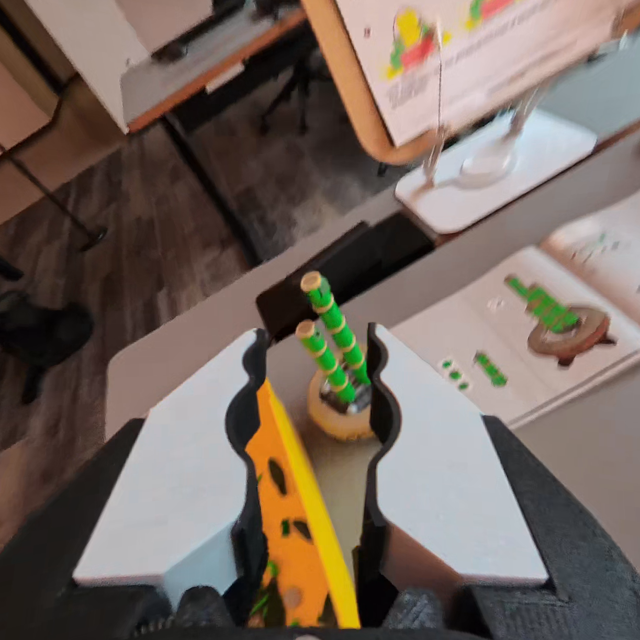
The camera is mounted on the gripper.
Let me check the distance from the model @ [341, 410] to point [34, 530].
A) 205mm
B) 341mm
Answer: B
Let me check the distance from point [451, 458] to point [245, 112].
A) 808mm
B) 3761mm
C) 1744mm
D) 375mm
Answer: B
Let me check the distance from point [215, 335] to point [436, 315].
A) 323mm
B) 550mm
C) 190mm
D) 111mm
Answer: A
